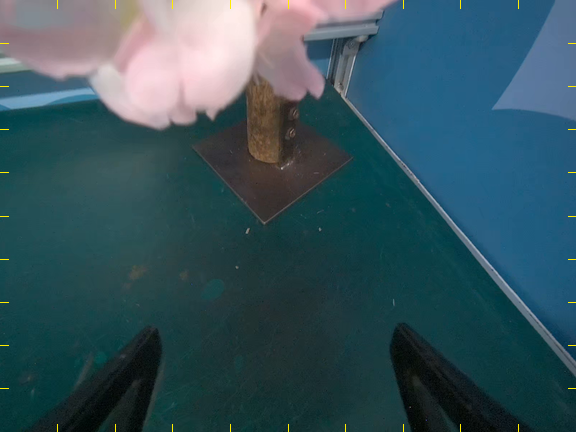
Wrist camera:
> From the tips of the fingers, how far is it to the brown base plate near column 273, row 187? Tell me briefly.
0.195 m.
